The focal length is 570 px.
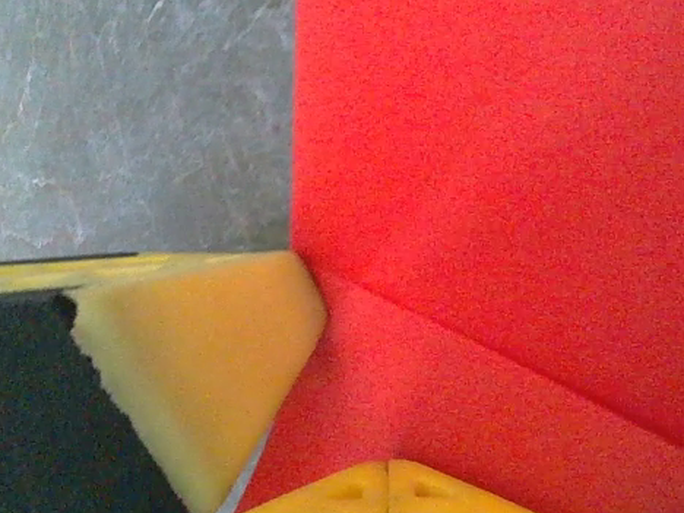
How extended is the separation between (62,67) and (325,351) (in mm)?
125

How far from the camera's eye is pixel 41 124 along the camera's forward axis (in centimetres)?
19.2

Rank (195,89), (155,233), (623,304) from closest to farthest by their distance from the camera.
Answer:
(623,304) → (195,89) → (155,233)

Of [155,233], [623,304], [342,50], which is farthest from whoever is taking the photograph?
[155,233]

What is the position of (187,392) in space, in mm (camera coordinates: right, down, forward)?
(-20, 18, 76)

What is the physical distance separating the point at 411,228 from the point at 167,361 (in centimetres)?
3.7

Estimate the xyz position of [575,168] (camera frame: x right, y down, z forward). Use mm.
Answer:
(26, -10, 61)

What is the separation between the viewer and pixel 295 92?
9.4 centimetres

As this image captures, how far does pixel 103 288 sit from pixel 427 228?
42 millimetres

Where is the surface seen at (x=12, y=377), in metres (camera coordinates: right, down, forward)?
(-0.038, 0.014, 0.069)

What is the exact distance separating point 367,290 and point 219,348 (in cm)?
2.4

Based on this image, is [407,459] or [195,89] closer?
[407,459]

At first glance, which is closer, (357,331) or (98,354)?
(98,354)

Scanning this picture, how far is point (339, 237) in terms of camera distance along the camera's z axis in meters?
0.092

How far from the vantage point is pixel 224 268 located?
0.085 m

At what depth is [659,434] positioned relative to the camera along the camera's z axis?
0.194ft

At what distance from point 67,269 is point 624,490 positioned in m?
0.091

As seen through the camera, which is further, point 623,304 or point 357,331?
point 357,331

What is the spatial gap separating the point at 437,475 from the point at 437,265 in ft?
0.101

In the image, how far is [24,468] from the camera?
0.070m

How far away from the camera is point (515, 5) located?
0.205ft

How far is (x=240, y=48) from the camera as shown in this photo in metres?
0.105

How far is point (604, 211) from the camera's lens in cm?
6.0
